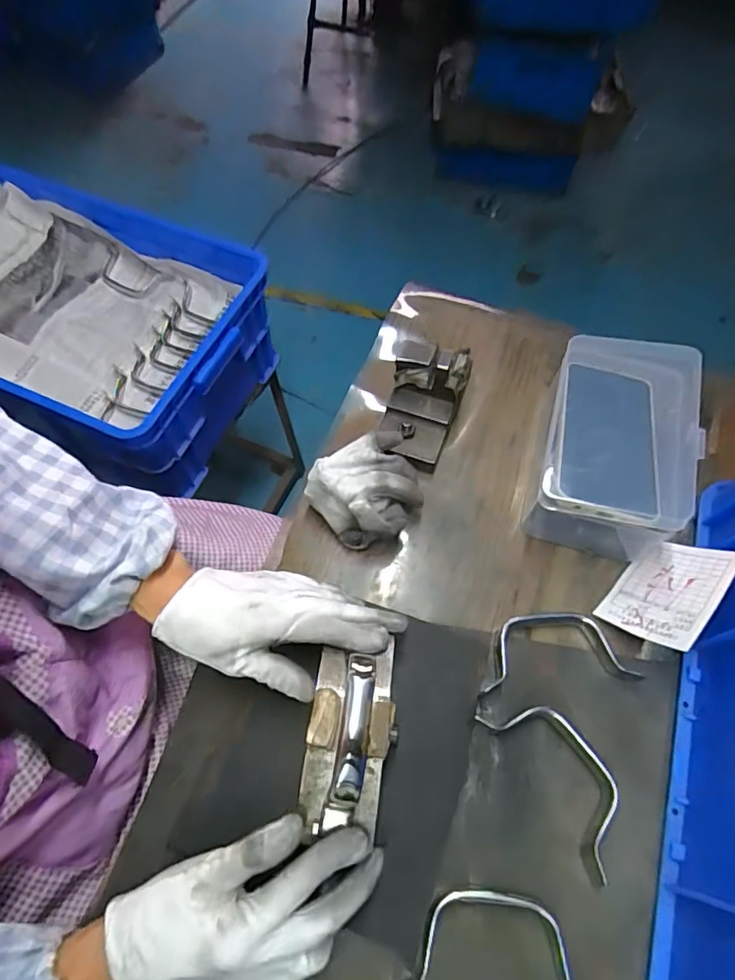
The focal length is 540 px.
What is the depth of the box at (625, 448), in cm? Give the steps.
Edge pixels: (652, 342), (603, 557)
True size: about 19.4 cm
Size in the image = sqrt((652 - 603)^2 + (557 - 342)^2) = 221 px
Distance = focal length * true size / size in the image = 540 * 19.4 / 221 = 47.4 cm
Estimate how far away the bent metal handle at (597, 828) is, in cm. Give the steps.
Edge pixels: (476, 709), (606, 881)
True size: about 15.5 cm
Size in the image = sqrt((606 - 476)^2 + (881 - 709)^2) = 216 px
Distance = focal length * true size / size in the image = 540 * 15.5 / 216 = 38.8 cm
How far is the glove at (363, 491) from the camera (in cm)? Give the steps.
Edge pixels: (318, 515), (412, 466)
True size: about 9.1 cm
Size in the image = sqrt((412 - 318)^2 + (515 - 466)^2) = 106 px
Distance = focal length * true size / size in the image = 540 * 9.1 / 106 = 46.4 cm
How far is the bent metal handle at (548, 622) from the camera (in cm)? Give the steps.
Edge pixels: (479, 693), (643, 675)
True size: about 13.1 cm
Size in the image = sqrt((643 - 479)^2 + (693 - 675)^2) = 165 px
Distance = focal length * true size / size in the image = 540 * 13.1 / 165 = 42.9 cm
